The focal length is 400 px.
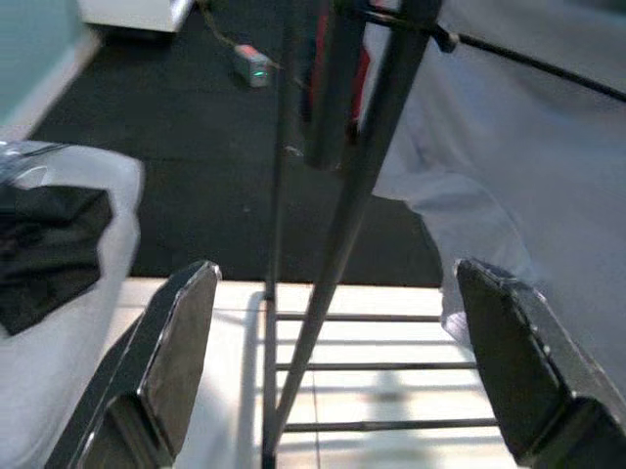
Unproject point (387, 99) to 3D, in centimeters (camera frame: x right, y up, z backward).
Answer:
(3.6, 6.6, -19.7)

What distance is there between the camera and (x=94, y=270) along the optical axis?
60.4 centimetres

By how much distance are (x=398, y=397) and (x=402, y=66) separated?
890 millimetres

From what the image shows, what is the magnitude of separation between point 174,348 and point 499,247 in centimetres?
25.6

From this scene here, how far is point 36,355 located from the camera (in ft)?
1.692

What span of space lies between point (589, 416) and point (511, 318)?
0.84 inches

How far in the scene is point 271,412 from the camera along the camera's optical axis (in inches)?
28.72

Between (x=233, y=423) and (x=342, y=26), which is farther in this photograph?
(x=233, y=423)

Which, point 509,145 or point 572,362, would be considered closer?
point 572,362

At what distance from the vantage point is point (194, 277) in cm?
9.3

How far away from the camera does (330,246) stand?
0.950 feet

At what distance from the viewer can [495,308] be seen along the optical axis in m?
0.088

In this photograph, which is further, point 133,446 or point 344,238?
point 344,238

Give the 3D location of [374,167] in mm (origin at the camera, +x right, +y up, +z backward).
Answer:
(34, 38, -231)

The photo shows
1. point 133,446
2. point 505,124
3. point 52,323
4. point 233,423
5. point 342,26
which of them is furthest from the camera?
point 233,423

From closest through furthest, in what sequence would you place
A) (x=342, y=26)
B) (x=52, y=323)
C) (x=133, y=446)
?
1. (x=133, y=446)
2. (x=342, y=26)
3. (x=52, y=323)

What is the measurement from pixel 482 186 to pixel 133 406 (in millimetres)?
263

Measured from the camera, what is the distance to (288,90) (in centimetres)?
60.2

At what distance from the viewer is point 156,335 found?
0.076 meters

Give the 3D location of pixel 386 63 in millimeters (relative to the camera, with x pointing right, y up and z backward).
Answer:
(33, 79, -186)

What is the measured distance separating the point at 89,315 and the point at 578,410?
0.649 metres

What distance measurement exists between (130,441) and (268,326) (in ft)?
2.673

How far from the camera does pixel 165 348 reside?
7.6 centimetres
